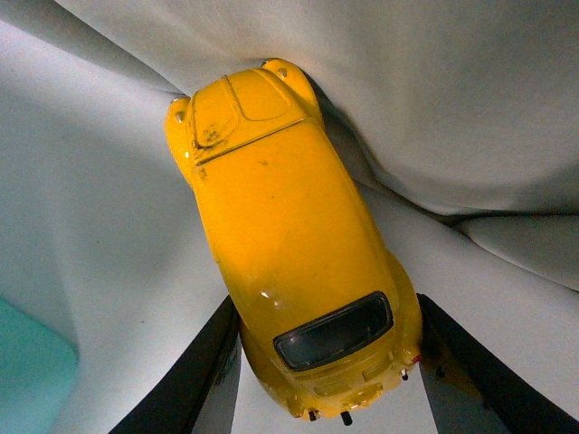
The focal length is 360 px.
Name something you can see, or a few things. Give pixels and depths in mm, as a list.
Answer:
- yellow beetle toy (290,262): 73 mm

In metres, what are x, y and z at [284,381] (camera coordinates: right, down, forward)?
(-0.001, 0.035, 0.079)

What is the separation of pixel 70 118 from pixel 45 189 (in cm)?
3.3

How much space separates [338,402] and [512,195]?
0.07m

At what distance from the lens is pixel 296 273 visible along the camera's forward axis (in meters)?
0.07

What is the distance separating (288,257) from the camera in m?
0.07

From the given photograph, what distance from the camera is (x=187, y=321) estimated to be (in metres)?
0.14

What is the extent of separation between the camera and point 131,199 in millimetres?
148

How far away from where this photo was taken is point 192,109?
0.08m

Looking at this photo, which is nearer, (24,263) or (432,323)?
(432,323)

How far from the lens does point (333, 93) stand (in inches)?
3.45

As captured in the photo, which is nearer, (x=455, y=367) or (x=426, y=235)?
(x=455, y=367)

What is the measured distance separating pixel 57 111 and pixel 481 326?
194 millimetres

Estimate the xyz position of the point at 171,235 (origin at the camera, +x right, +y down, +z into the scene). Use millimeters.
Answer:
(-47, 5, 144)

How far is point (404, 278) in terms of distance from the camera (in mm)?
80

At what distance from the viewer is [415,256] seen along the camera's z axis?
0.13 meters

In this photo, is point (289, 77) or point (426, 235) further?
point (426, 235)

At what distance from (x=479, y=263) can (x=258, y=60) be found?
3.98 inches
